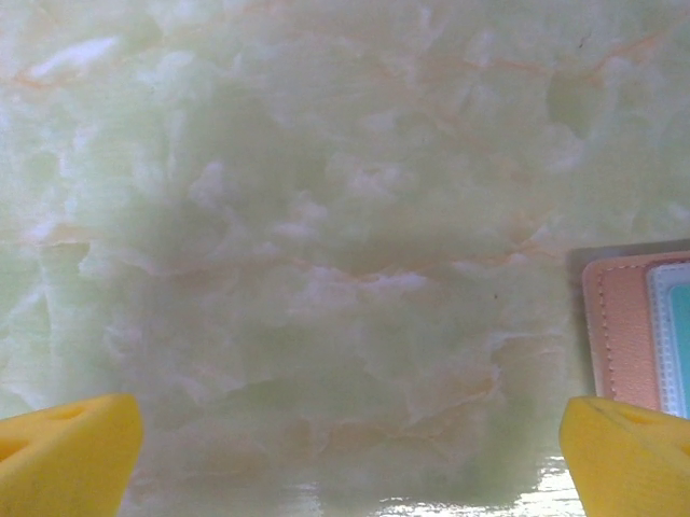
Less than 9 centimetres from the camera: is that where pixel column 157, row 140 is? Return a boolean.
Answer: false
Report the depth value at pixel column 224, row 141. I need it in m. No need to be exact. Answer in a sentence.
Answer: The distance between the lens and pixel column 224, row 141 is 0.13 metres.
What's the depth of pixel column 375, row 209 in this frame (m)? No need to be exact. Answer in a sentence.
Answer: Looking through the camera, pixel column 375, row 209 is about 0.13 metres away.
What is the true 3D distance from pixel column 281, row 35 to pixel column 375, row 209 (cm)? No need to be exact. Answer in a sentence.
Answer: Measured point to point, pixel column 281, row 35 and pixel column 375, row 209 are 6 centimetres apart.
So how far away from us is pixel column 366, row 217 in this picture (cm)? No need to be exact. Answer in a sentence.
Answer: Measured from the camera, pixel column 366, row 217 is 13 centimetres away.
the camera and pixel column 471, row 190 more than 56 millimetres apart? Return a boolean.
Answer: true
